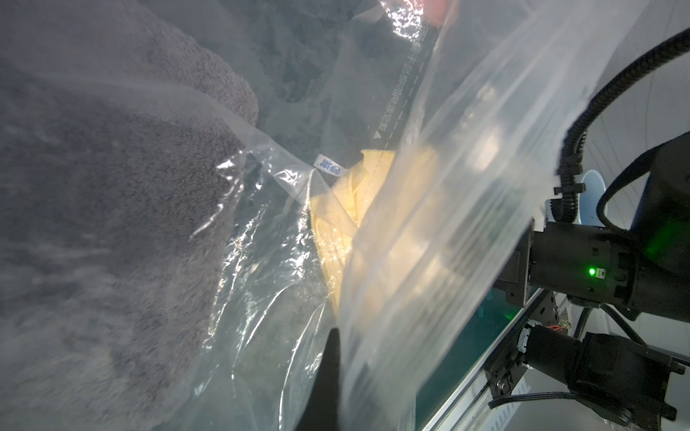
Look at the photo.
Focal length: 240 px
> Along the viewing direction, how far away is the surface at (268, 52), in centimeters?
19.2 centimeters
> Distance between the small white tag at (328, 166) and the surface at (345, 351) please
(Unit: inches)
6.3 inches
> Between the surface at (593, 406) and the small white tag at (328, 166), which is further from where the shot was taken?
the surface at (593, 406)
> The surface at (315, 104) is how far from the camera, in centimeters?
21.1 centimeters
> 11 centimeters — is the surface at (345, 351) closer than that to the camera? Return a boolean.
true
